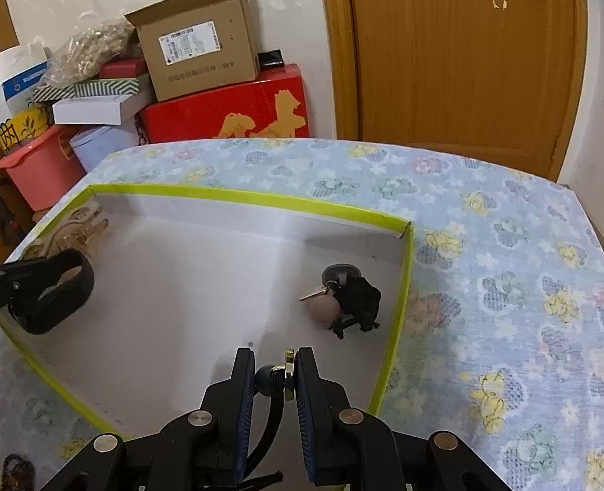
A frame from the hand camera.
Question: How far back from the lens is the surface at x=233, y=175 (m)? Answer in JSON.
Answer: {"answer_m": 0.272}

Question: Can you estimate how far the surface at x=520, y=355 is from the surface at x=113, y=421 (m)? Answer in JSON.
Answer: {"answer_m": 0.218}

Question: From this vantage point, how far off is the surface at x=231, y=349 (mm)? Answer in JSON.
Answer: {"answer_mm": 147}

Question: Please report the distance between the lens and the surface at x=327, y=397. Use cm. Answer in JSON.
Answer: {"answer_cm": 8.3}

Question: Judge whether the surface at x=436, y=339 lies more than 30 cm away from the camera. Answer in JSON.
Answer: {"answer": false}

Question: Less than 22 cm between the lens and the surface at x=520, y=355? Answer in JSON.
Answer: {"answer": true}

